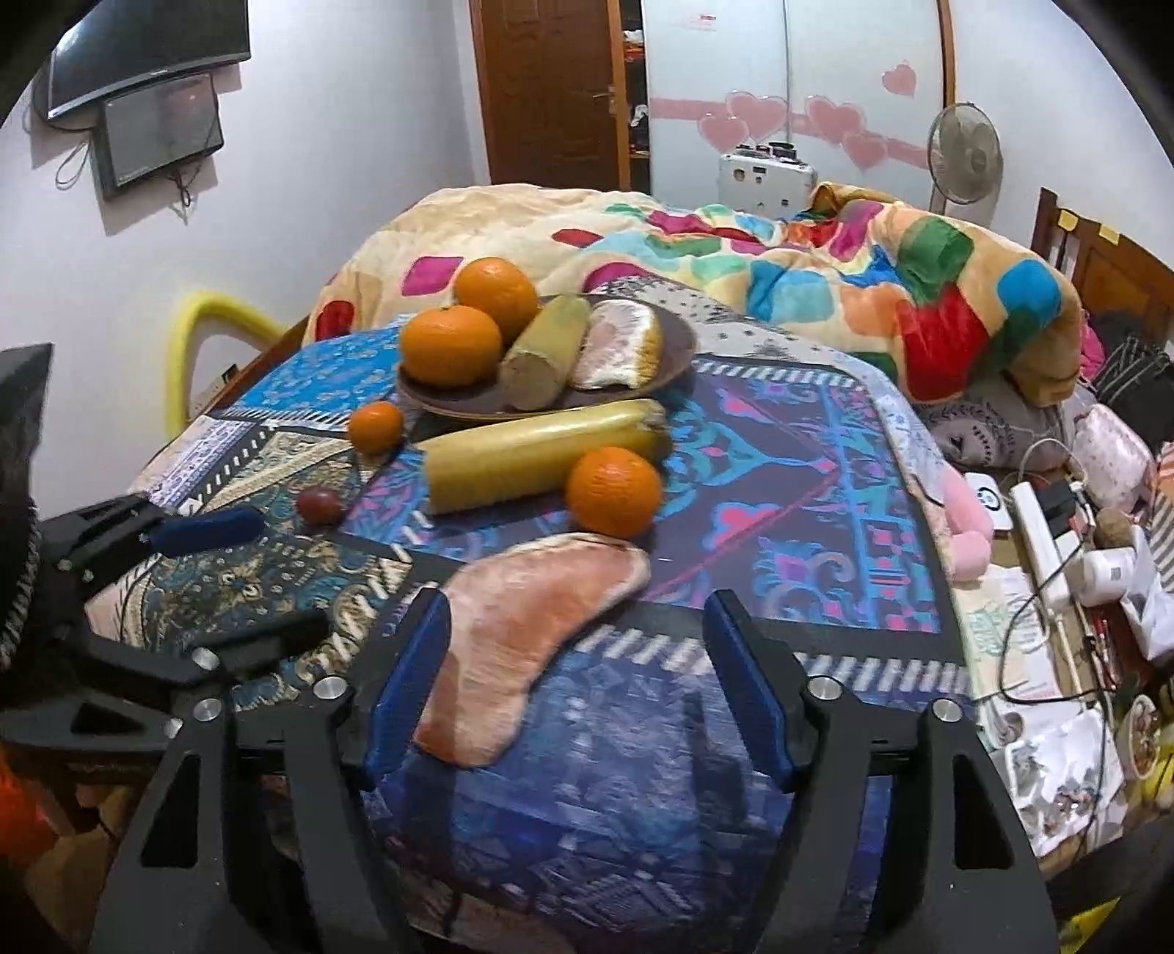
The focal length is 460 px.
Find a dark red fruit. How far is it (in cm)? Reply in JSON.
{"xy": [321, 506], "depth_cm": 19.5}
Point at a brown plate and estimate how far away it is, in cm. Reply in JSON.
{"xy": [668, 368], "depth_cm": 25.1}
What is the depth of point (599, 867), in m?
0.094
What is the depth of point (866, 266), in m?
0.584
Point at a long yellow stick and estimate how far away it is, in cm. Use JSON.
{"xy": [544, 450], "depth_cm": 18.7}
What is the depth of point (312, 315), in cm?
69.0
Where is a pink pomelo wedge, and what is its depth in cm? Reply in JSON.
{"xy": [527, 632], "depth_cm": 13.8}
